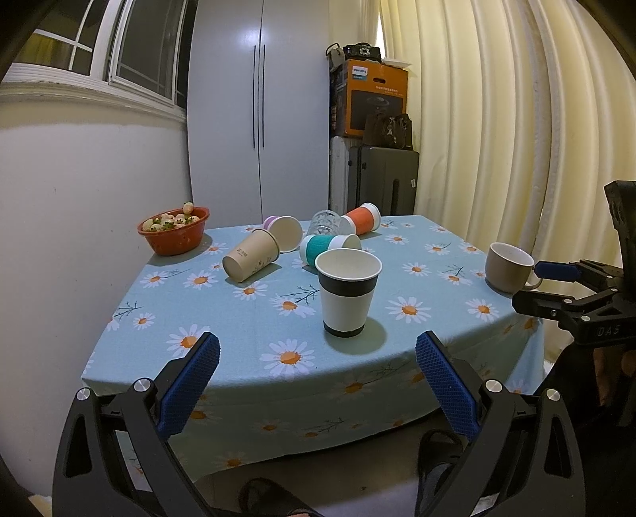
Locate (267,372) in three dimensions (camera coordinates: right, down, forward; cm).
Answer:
(-5.5, 11.2, 23.9)

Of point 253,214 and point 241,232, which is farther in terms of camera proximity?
point 253,214

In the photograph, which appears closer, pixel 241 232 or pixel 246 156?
pixel 241 232

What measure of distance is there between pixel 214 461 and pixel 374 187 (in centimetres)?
137.3

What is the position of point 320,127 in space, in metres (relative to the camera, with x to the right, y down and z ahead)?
(0.012, -0.973, 1.530)

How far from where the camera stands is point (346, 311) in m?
0.268

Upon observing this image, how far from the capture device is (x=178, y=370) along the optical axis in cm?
7.4

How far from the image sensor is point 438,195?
4.069 ft

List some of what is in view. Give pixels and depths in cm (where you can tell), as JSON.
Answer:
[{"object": "pink-based cup", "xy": [284, 233], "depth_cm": 48.8}, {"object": "kraft paper cup", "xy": [251, 261], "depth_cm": 38.9}, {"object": "black band", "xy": [348, 292]}, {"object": "tabletop", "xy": [402, 350], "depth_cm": 26.8}]

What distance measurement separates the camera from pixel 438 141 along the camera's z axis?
1133 mm

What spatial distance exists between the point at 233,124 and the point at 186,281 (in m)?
1.428

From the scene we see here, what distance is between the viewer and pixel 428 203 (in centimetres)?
132.5

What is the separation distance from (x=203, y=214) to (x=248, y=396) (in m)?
0.460

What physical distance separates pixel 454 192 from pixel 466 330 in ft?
3.489

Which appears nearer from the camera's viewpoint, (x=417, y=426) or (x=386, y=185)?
(x=417, y=426)

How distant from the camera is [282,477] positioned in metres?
0.414

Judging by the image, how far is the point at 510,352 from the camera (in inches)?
14.01

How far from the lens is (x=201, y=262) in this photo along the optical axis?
1.505 ft
